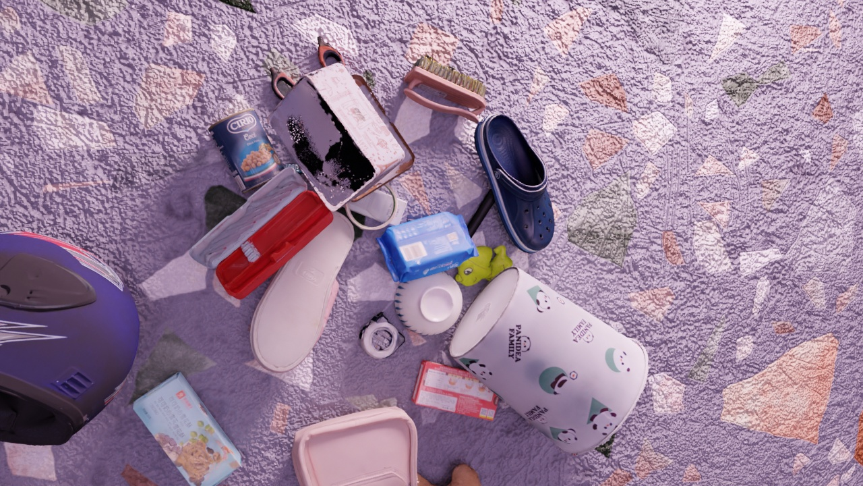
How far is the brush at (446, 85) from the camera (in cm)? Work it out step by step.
Edge pixels: (407, 73), (484, 110)
Physical size across the line of sight ≈ 14.4 cm
Apparent size = √((484 − 407)² + (110 − 73)²) = 85 px
Focal length ≈ 620 px
Distance = focal length × physical size / apparent size = 620 × 14.4 / 85 = 105.0 cm
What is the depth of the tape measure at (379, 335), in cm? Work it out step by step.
Edge pixels: (366, 324), (393, 353)
Physical size across the line of sight ≈ 6.7 cm
Apparent size = √((393 − 366)² + (353 − 324)²) = 40 px
Distance = focal length × physical size / apparent size = 620 × 6.7 / 40 = 103.8 cm
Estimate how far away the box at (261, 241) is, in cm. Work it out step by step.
Edge pixels: (215, 275), (314, 191)
Physical size across the line of sight ≈ 19.6 cm
Apparent size = √((314 − 215)² + (275 − 191)²) = 130 px
Distance = focal length × physical size / apparent size = 620 × 19.6 / 130 = 93.5 cm
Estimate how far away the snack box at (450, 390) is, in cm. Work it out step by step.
Edge pixels: (416, 381), (498, 401)
Physical size across the line of sight ≈ 14.8 cm
Apparent size = √((498 − 416)² + (401 − 381)²) = 84 px
Distance = focal length × physical size / apparent size = 620 × 14.8 / 84 = 109.2 cm
